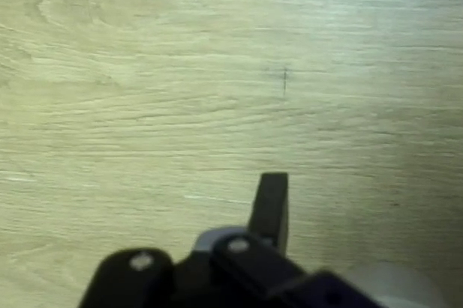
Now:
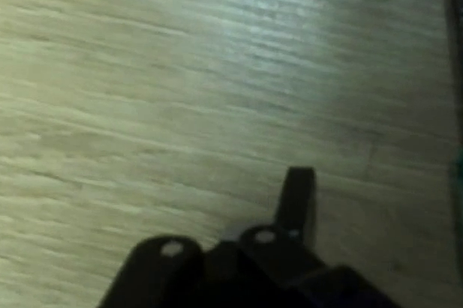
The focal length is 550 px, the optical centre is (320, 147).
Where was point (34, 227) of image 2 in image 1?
[380, 159]
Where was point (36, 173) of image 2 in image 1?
[377, 133]
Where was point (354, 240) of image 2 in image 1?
out of view
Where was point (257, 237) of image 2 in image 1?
on the gripper
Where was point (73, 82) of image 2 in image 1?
[390, 84]
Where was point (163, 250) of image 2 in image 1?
on the gripper
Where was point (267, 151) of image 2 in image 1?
out of view
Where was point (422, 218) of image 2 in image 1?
out of view
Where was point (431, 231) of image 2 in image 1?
out of view
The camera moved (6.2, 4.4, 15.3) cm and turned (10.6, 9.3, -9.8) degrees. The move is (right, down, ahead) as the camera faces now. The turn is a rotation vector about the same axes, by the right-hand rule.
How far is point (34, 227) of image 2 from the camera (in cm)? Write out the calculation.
Same point in image 1: (380, 159)
Lens distortion: small
With the camera's turn undone = (380, 159) rotated by (-10.6, -9.3, 9.8) degrees = (279, 264)
Parallax in x = 279 - 34 = 245 px
Pixels from centre = 279 - 320 = -41 px
Depth = (focal length * move right - pixels from centre * move ahead) / parallax = (550 * 6.2 - (-41) * 15.3) / 245 = (3410 - (-627.3)) / 245 = 4037.3 / 245 = 16.5 cm
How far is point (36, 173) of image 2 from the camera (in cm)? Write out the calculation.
Same point in image 1: (377, 133)
Lens distortion: small
With the camera's turn undone = (377, 133) rotated by (-10.6, -9.3, 9.8) degrees = (281, 237)
Parallax in x = 281 - 36 = 245 px
Pixels from centre = 281 - 320 = -39 px
Depth = (focal length * move right - pixels from centre * move ahead) / parallax = (550 * 6.2 - (-39) * 15.3) / 245 = (3410 - (-596.7)) / 245 = 4006.7 / 245 = 16.4 cm
